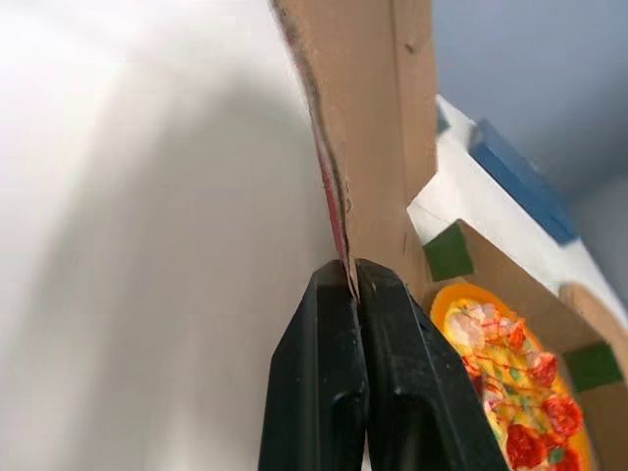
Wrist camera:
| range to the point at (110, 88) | 224mm. |
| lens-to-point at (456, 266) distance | 313mm. |
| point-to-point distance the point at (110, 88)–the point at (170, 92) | 39mm. |
